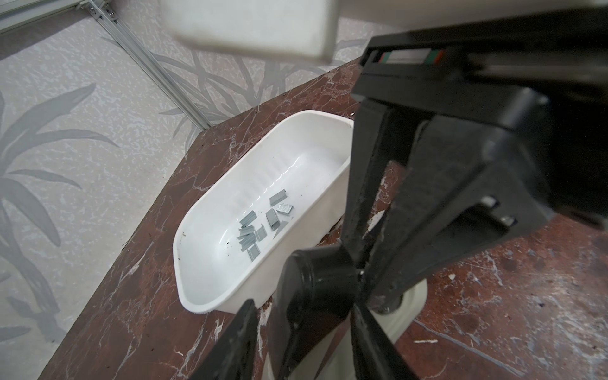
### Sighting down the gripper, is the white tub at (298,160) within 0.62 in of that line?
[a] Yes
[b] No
[b]

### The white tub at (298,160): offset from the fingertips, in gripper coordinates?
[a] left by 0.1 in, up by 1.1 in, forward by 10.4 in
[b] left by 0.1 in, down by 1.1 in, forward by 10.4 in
[b]

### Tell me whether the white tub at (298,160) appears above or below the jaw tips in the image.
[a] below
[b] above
[b]

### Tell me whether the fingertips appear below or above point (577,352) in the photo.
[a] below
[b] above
[b]

